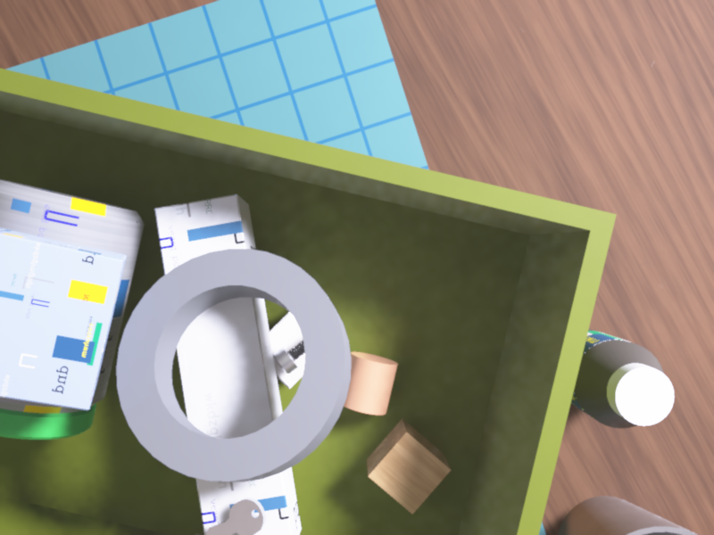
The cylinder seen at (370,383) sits 0.440 m from the camera.
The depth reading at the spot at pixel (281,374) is 0.437 m.
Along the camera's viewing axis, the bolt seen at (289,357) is 0.421 m out.
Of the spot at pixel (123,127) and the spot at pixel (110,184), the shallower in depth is the spot at pixel (123,127).
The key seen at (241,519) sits 0.384 m from the camera.
